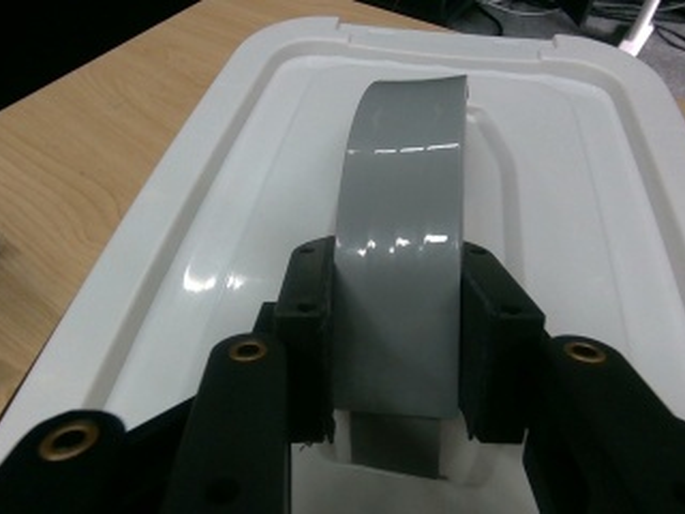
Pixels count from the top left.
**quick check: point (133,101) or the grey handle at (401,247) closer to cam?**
Should be the grey handle at (401,247).

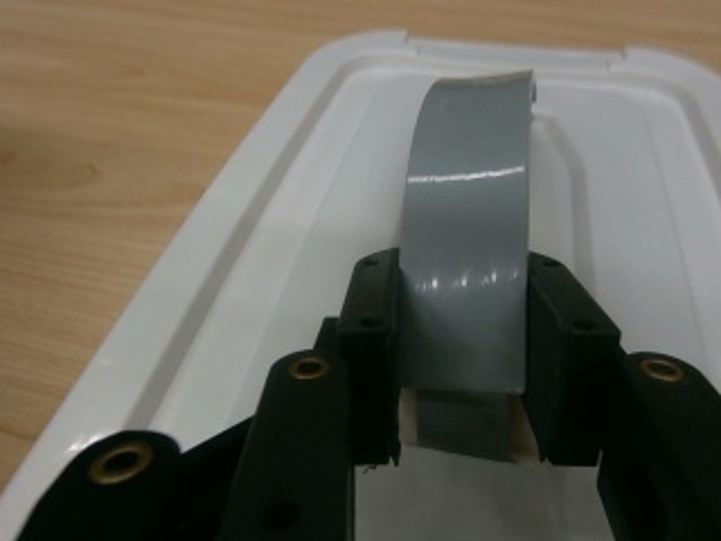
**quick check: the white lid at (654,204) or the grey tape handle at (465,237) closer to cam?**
Should be the grey tape handle.

